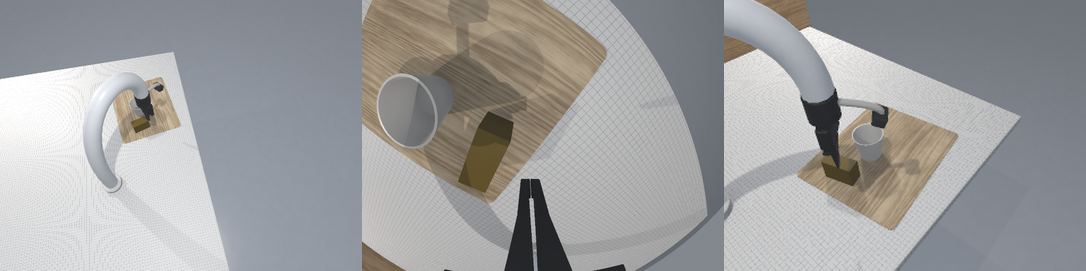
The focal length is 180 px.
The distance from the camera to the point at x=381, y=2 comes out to 14.0 cm.
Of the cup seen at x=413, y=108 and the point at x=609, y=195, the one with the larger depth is the point at x=609, y=195.
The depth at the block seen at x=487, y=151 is 19.2 cm.
